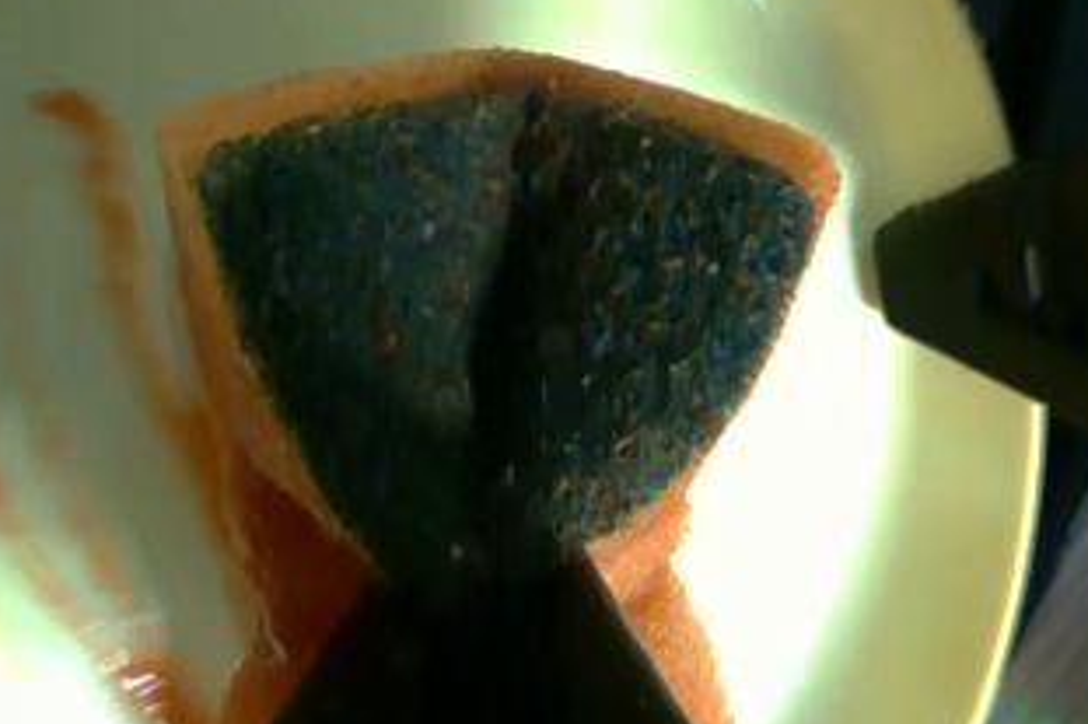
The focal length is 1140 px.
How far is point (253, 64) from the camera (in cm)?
12.9
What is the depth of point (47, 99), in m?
0.118
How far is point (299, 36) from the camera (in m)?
0.131
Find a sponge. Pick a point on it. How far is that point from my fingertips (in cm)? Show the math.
Where the fingertips would meet: at (466, 597), depth ≈ 9.5 cm
Sponge: at (495, 232), depth ≈ 8.1 cm
Ahead = object depth - fingertip depth = 8.1 - 9.5 = -1.4 cm
Right of the fingertips ≈ 0.2 cm
Down from the fingertips ≈ -3.1 cm
Total distance = √(ahead² + right² + down²) = √((-1.4)² + 0.2² + (-3.1)²) = 3.4 cm
